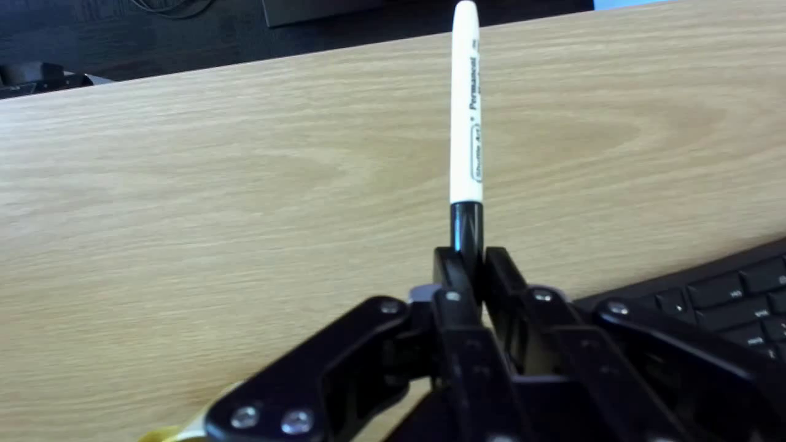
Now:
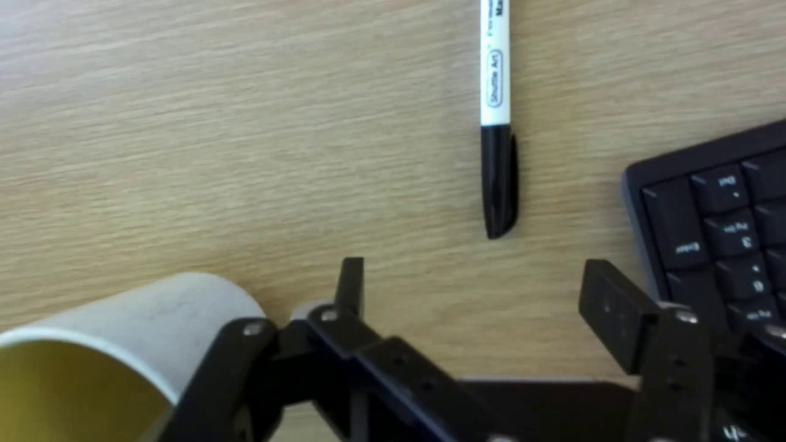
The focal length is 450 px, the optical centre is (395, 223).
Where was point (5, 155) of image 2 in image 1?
[131, 304]
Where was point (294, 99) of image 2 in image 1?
[317, 277]
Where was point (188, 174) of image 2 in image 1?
[249, 317]
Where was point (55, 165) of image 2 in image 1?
[164, 311]
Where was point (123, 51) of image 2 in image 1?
[215, 248]
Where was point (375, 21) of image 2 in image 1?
[364, 239]
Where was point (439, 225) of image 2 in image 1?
hidden
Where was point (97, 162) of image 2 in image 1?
[192, 309]
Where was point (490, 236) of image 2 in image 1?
hidden
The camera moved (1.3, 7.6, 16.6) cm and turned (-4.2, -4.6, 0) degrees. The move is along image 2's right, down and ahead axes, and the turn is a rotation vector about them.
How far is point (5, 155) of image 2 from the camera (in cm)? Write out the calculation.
In image 1: (131, 304)
Lens distortion: small
Without the rotation = (131, 304) rotated by (4.2, 4.6, 0) degrees = (180, 268)
Disparity in x = 180 - 5 = 175 px
Pixels from centre = 180 - 395 = -215 px
Depth = (focal length × move right - pixels from centre × move ahead) / disparity = (450 × 1.3 - (-215) × 16.6) / 175 = (585 - (-3569)) / 175 = 4154 / 175 = 23.7 cm
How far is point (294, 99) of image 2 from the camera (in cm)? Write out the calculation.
In image 1: (317, 277)
Lens distortion: small
Without the rotation = (317, 277) rotated by (4.2, 4.6, 0) degrees = (354, 243)
Disparity in y = 243 - 99 = 144 px
Pixels from centre = 243 - 223 = 20 px
Depth = (focal length × move down - pixels from centre × move ahead) / disparity = (450 × 7.6 - 20 × 16.6) / 144 = (3420 - 332) / 144 = 3088 / 144 = 21.4 cm
